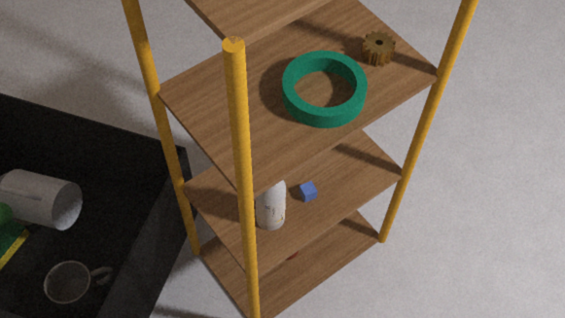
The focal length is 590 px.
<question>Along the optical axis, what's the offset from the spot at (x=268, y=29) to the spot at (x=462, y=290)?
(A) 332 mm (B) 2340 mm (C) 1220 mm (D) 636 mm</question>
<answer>D</answer>
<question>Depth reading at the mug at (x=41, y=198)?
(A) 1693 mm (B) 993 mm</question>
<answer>B</answer>
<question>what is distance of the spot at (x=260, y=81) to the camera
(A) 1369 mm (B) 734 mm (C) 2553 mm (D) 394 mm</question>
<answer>B</answer>
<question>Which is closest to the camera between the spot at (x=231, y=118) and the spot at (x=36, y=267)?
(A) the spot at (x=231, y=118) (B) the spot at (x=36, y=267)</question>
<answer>A</answer>
